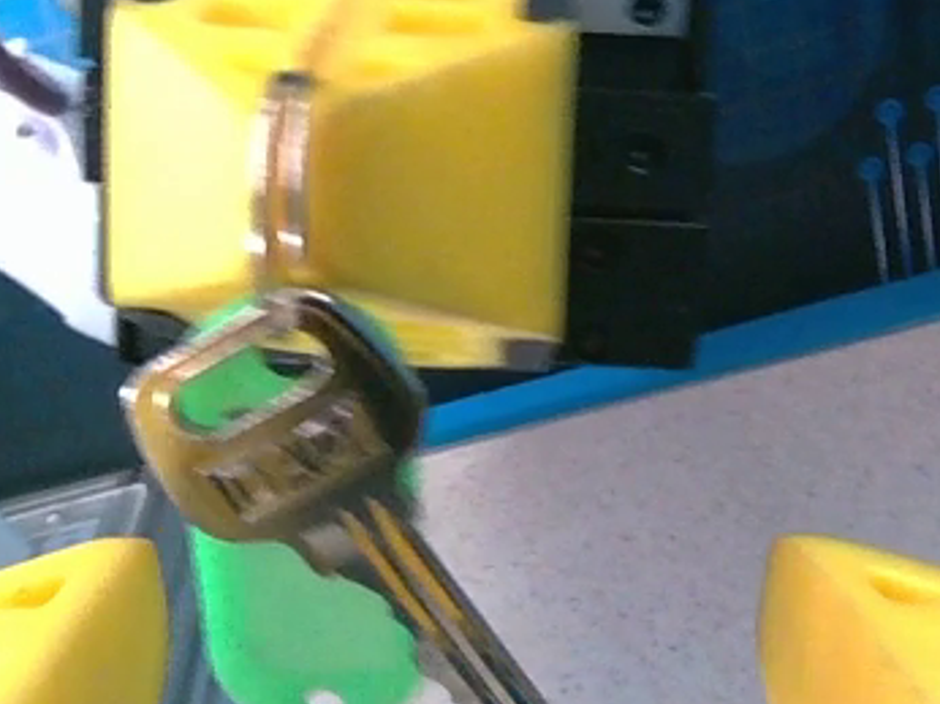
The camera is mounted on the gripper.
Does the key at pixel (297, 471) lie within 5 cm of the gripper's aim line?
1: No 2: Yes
2
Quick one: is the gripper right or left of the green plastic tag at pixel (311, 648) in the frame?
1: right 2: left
1
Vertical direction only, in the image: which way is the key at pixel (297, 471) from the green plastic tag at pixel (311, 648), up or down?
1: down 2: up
2
